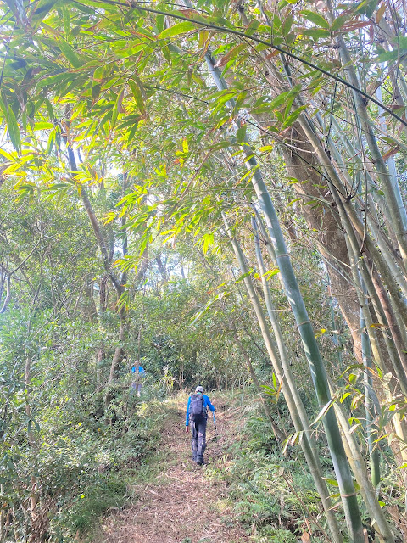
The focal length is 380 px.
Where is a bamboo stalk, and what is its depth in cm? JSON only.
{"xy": [307, 333], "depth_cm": 271.2}
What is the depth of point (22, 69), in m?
2.57
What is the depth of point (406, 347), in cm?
240.8
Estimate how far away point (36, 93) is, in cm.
264.3
